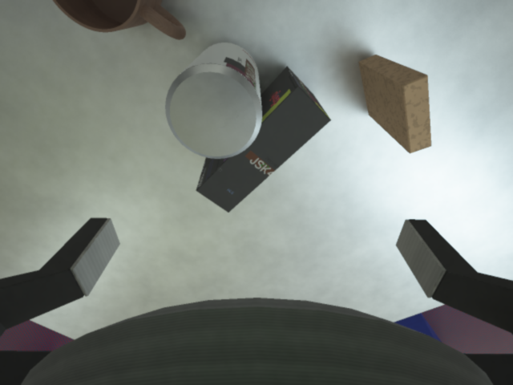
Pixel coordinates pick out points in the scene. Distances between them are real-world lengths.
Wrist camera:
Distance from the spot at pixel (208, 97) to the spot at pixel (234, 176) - 9.5 cm
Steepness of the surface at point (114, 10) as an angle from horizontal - 0°
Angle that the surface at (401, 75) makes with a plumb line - 0°
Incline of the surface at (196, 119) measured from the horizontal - 0°
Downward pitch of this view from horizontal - 55°
